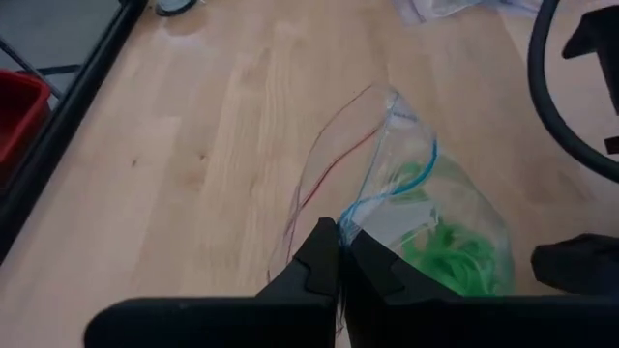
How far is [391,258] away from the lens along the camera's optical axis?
7.4 centimetres

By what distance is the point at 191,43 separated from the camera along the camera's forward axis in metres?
0.403

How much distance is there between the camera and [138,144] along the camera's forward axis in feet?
1.050

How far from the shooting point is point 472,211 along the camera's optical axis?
0.230 m

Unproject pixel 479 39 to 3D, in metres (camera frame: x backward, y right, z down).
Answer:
(-0.327, 0.177, -0.145)

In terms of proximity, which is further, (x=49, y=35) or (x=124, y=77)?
(x=49, y=35)

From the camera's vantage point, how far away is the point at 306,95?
0.321 m

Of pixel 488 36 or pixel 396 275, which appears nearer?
pixel 396 275

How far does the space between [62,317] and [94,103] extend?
24.4 cm

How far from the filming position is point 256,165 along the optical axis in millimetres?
283

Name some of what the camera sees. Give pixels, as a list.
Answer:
- clear bag (425, 217)

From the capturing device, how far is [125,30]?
17.04 inches

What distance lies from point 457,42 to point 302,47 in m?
0.170

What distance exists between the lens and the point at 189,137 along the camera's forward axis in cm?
31.4

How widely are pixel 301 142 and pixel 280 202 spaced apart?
0.063 m

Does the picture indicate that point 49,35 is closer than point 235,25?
No

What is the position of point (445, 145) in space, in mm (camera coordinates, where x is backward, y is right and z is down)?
(-264, 113, -27)

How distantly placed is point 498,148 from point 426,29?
17.1 cm
